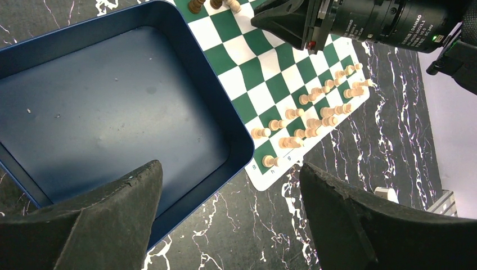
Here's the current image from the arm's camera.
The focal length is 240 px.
Q1. Could you work out how far sideways the hand has to go to line up with the blue tray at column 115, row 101?
A) left by 119 mm
B) right by 119 mm
A1. A)

Q2. What is the depth gap between the gripper fingertips and the blue tray, along the approach direction only?
A) 105 mm
B) 38 mm
C) 63 mm
D) 174 mm
A2. A)

